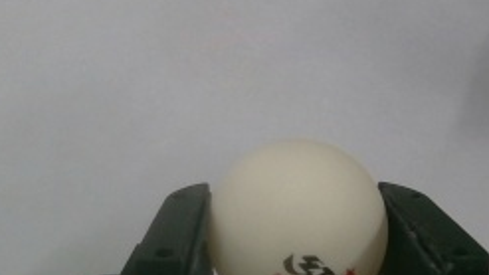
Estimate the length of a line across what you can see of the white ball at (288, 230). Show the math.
Actual size ≈ 3.2 cm
Opposite edges: (210, 230), (387, 230)
Apparent size = 387 - 210 = 177 px
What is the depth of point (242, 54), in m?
0.221
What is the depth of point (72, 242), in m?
0.153
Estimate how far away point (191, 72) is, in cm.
20.8
